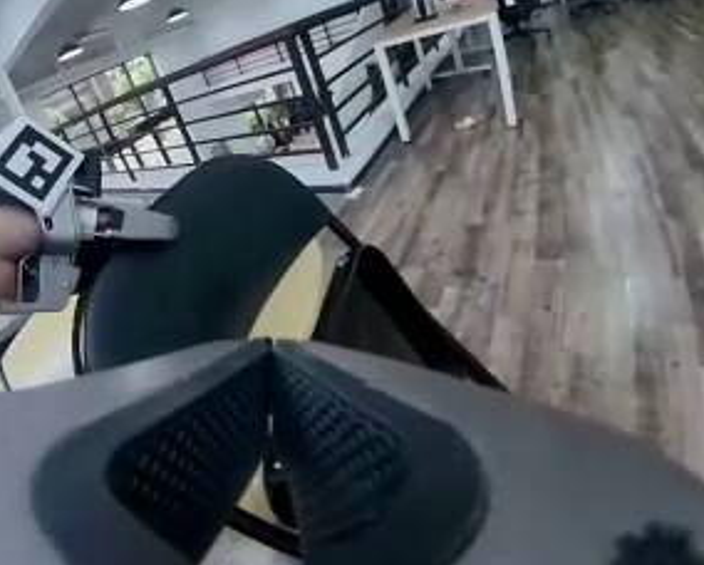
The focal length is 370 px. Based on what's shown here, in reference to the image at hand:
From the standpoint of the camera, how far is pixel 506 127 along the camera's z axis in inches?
84.80

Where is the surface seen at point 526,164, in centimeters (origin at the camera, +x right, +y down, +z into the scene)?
(91.0, -54.9, 179.9)

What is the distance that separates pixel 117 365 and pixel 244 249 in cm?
21.0

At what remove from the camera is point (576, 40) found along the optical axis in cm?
298.8

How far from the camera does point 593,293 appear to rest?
117.5 centimetres

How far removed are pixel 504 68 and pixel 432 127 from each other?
69.1 cm

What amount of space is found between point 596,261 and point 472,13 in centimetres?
161.5

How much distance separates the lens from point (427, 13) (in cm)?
188.5

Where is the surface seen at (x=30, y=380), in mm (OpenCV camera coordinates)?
(-469, 186, 463)

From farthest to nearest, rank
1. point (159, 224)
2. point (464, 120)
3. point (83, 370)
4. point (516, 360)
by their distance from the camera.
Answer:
point (464, 120)
point (516, 360)
point (159, 224)
point (83, 370)

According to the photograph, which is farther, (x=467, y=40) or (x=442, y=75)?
(x=467, y=40)

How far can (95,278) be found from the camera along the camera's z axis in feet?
0.961

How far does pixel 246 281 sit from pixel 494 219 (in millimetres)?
1389

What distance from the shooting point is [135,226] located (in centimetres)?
31.2

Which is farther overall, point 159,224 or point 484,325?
point 484,325

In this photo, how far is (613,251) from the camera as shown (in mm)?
1255

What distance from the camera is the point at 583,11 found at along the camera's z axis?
12.372 ft

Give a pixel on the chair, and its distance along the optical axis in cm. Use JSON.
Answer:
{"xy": [211, 224], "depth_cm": 41.4}
